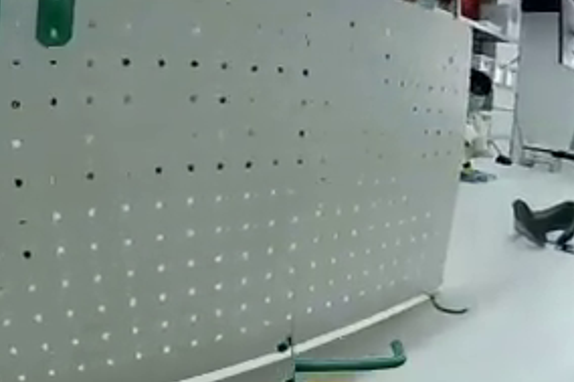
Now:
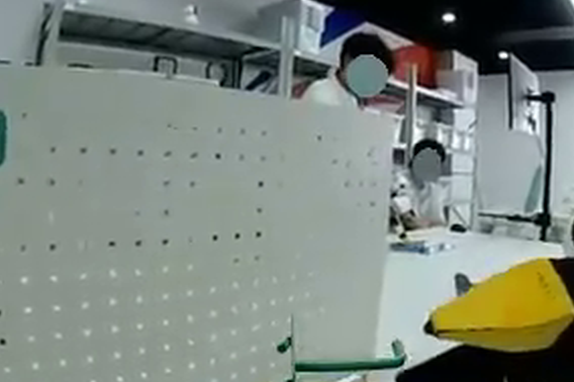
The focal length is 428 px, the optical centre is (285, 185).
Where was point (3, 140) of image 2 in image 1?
[70, 15]
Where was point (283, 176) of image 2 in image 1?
[367, 71]
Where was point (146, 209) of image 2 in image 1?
[228, 94]
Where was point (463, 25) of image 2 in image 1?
out of view
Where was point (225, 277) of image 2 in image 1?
[306, 175]
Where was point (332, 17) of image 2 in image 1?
out of view
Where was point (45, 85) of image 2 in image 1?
out of view
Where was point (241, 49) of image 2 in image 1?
out of view
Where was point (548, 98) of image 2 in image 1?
out of view
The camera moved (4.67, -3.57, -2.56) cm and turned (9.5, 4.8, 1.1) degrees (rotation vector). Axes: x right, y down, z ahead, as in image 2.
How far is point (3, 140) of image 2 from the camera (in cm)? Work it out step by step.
Same point in image 1: (70, 15)
Lens distortion: too large to triangulate
Depth by eye: about 27.0 cm
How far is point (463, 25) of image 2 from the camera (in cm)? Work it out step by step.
Same point in image 1: out of view, so can't triangulate
Depth by eye: about 465.4 cm
